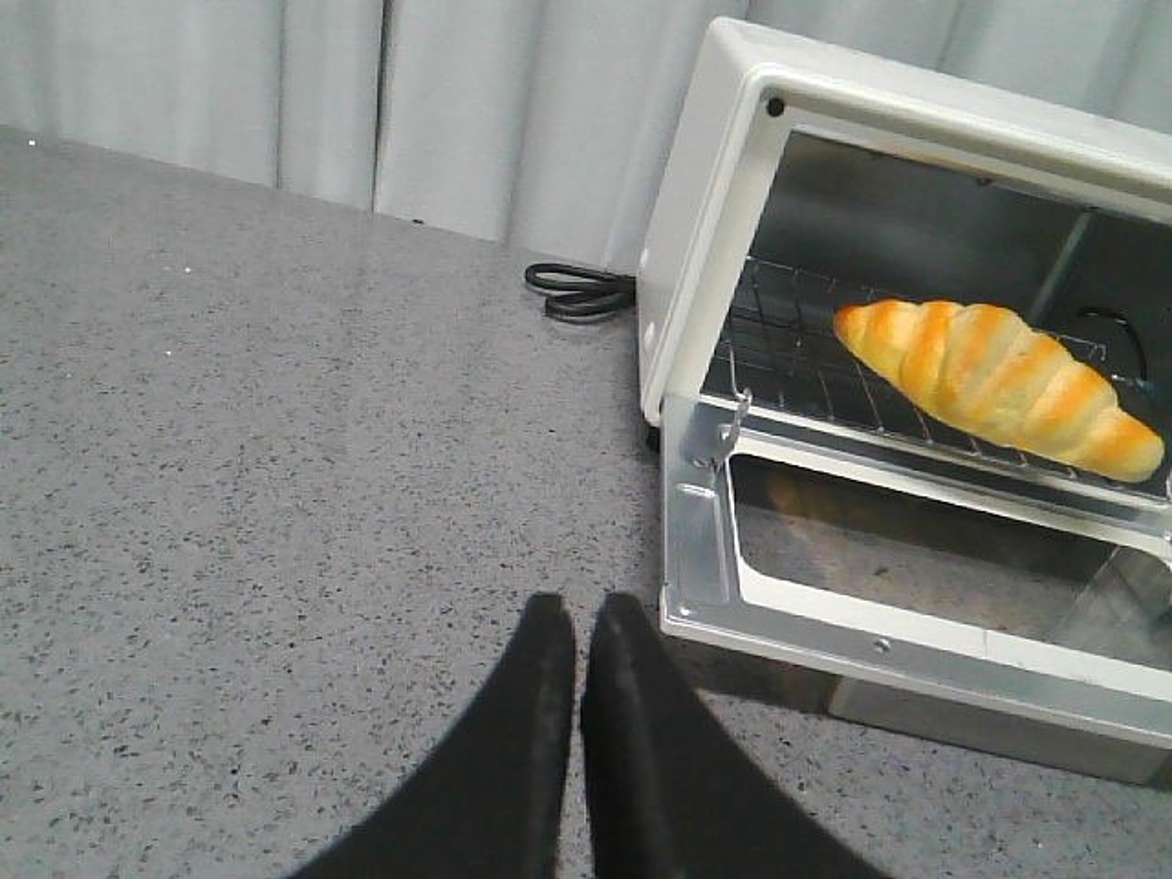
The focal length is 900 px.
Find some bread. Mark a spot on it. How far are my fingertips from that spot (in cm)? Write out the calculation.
Where the fingertips would meet: pixel (584, 659), depth ≈ 11.6 cm
Bread: pixel (971, 365), depth ≈ 40.8 cm
Forward = object depth - fingertip depth = 40.8 - 11.6 = 29.2 cm
Right of the fingertips ≈ 17.3 cm
Down from the fingertips ≈ -5.0 cm
Straight-line distance = sqrt(forward^2 + right^2 + down^2) = sqrt(29.2^2 + 17.3^2 + (-5.0)^2) = 34.3 cm
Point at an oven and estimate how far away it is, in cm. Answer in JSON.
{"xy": [971, 590], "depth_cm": 44.2}
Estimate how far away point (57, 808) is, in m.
0.249
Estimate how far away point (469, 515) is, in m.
0.401
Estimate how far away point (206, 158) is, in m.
0.678
